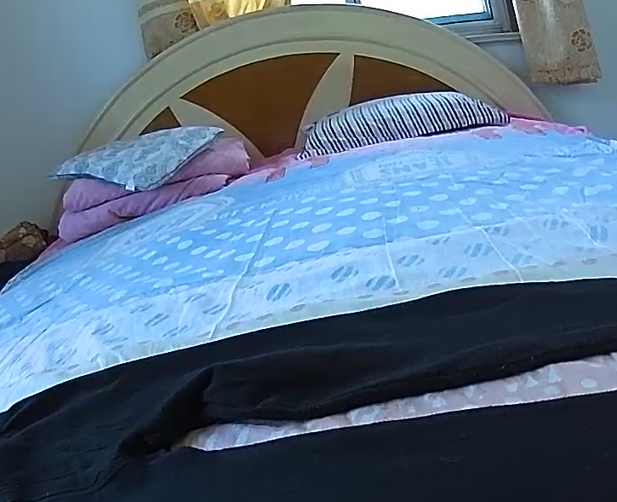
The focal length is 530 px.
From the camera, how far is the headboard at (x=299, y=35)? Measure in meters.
About 1.755 m from the camera.
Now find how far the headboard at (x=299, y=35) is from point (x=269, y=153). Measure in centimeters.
Best guess: 44.6 cm.
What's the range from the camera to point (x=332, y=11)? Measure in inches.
It's about 67.9 in away.
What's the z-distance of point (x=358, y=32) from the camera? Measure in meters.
1.746 m from the camera.
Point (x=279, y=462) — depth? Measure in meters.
0.268 m.
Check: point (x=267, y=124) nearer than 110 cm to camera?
no
